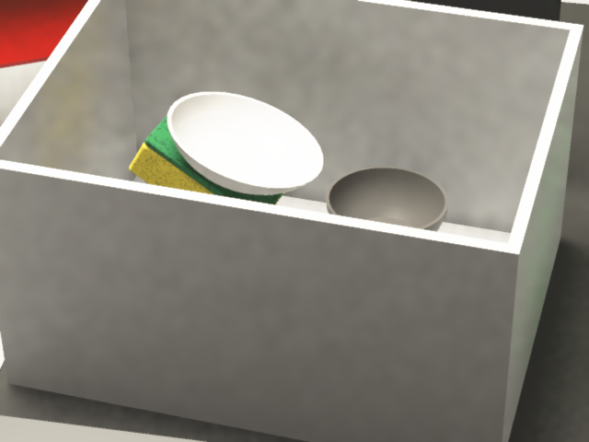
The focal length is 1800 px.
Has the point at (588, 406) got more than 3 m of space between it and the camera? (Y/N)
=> N.
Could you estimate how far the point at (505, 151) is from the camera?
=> 1.54 m.
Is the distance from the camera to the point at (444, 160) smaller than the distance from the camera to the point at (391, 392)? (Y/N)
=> N.
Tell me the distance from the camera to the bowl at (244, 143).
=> 1.45 m.
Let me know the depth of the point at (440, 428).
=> 1.35 m.
